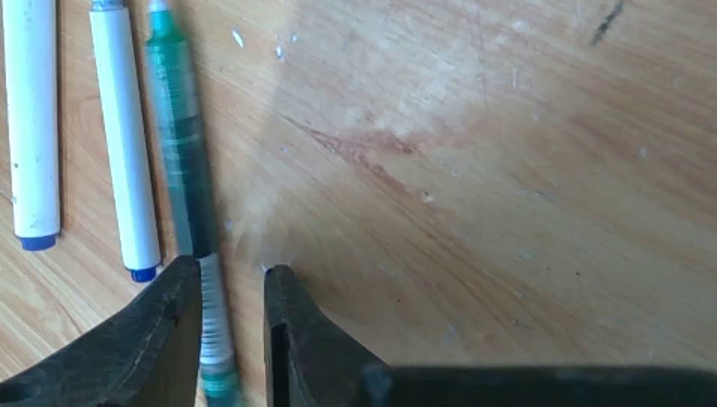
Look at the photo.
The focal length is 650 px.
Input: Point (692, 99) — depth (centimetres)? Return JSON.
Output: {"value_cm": 9.8}
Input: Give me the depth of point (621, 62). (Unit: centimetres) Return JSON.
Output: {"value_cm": 10.1}
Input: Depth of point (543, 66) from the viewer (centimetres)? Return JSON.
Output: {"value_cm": 10.6}
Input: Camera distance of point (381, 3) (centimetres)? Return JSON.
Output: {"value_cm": 11.5}
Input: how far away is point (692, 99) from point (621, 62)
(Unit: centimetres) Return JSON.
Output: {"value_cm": 1.1}
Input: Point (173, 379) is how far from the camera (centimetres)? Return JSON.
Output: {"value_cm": 10.8}
